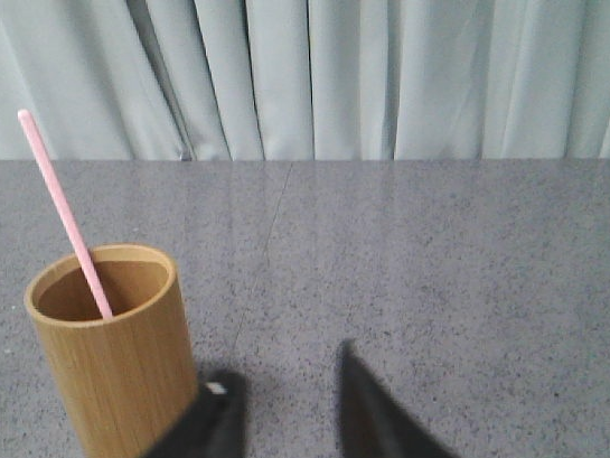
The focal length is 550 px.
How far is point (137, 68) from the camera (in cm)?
71.6
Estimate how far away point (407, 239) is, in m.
0.574
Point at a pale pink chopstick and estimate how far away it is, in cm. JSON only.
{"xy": [27, 120], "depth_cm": 31.7}
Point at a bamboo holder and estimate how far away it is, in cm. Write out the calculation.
Pixel: (123, 368)
Opposite edges: (55, 381), (187, 330)
Apparent size = √((187 − 55)² + (381 − 330)²) = 142 px
Physical size ≈ 7.7 cm
Distance = focal length × physical size / apparent size = 550 × 7.7 / 142 = 29.8 cm
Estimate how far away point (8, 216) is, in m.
0.675
